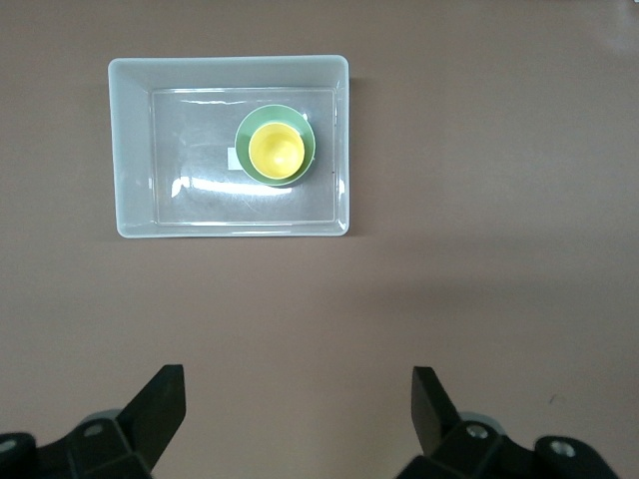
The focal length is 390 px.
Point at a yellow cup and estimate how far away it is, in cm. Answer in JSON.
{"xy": [276, 145], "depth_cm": 58.9}
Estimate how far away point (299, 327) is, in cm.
64.4
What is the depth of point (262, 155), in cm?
58.3
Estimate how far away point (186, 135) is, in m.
0.62
